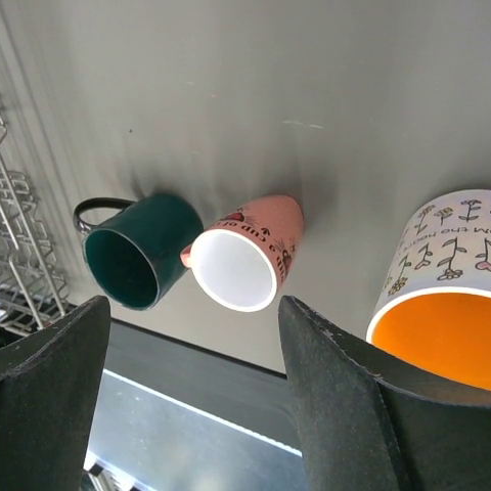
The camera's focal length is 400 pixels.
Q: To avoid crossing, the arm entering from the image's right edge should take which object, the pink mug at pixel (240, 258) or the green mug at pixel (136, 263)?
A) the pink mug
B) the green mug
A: A
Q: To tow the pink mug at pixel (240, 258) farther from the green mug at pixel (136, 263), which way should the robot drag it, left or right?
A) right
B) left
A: A
